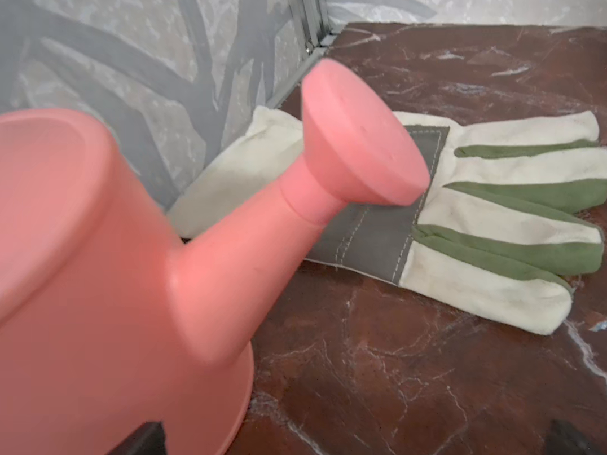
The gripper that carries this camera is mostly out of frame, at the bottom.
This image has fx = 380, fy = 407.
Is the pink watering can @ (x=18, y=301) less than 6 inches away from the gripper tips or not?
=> Yes.
